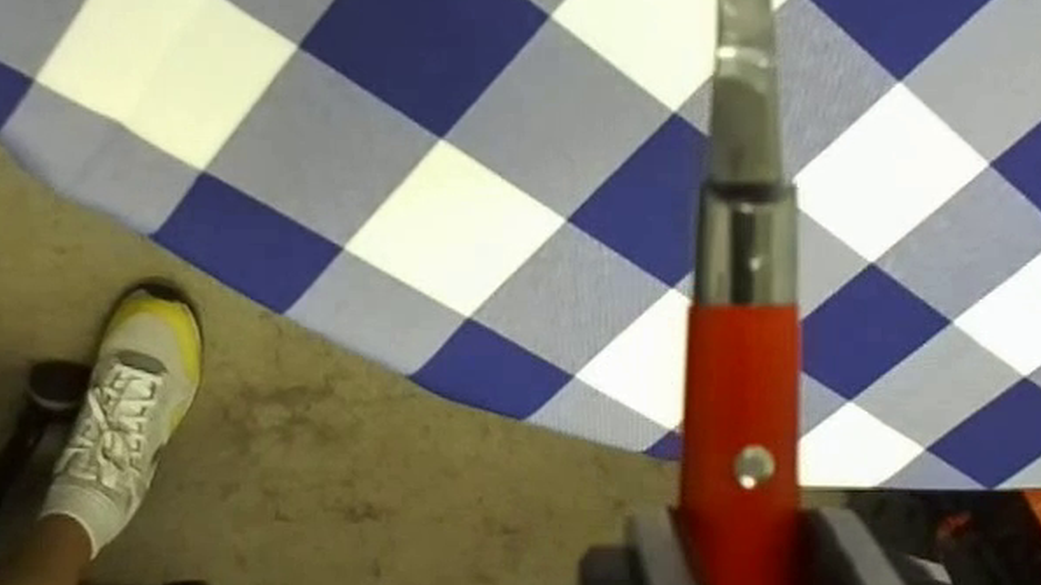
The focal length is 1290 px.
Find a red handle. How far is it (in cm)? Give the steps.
Position in the image: (740, 377)
Edges: (686, 531), (794, 531)
Size in the image = 794 - 686 = 108 px
Real size ≈ 1.3 cm
Distance from the camera = focal length × real size / size in the image = 1290 × 1.3 / 108 = 15.5 cm
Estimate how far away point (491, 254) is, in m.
0.350
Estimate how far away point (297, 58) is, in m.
0.297
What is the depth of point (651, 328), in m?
0.381
